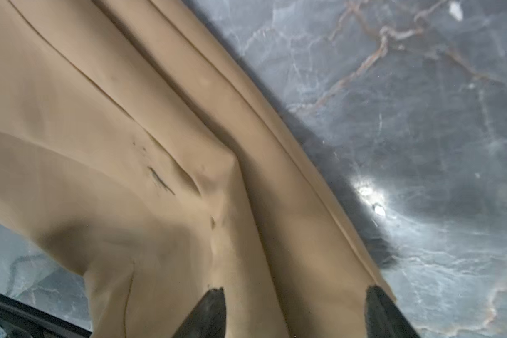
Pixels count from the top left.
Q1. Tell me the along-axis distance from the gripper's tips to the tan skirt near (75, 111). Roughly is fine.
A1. 8 cm

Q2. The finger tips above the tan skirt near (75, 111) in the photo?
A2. no

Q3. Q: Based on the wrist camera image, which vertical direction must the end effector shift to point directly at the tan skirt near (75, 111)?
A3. up

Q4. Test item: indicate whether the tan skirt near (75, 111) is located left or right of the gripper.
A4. left

